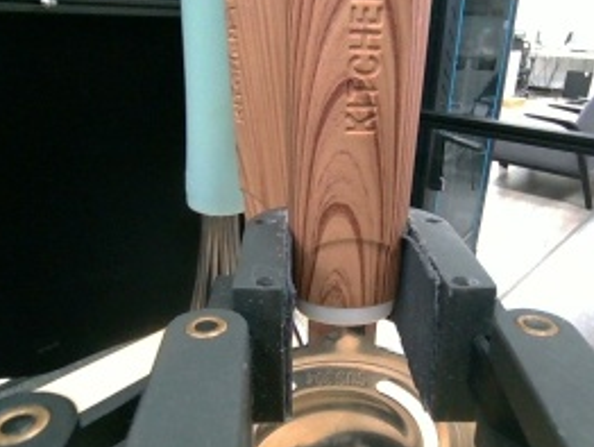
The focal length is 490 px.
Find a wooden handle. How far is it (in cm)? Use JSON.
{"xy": [359, 3], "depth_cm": 7.9}
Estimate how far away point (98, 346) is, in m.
1.280
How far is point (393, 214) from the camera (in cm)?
9.2
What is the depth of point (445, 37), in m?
1.363
